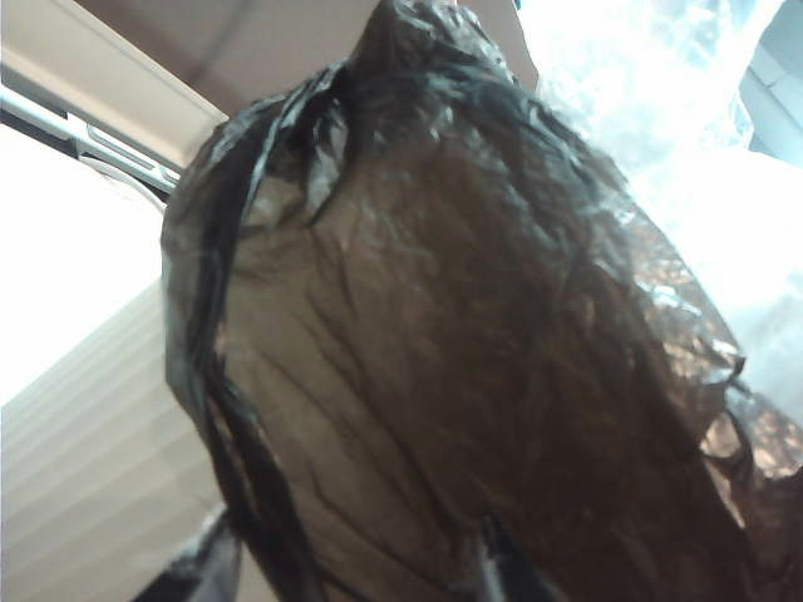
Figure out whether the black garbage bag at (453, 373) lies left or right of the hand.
right

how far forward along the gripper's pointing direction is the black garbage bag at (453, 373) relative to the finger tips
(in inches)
0.9

